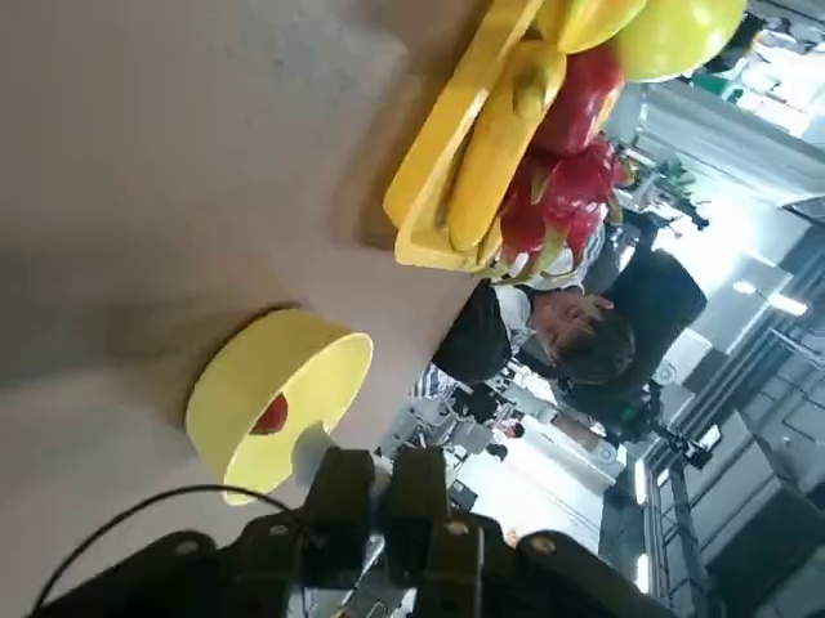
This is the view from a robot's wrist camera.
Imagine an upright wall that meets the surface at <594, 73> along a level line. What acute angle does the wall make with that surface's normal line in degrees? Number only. 57
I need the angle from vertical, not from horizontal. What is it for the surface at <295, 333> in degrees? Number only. 12
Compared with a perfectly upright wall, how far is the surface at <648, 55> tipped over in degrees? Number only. 36
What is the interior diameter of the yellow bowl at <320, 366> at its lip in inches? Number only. 4.3
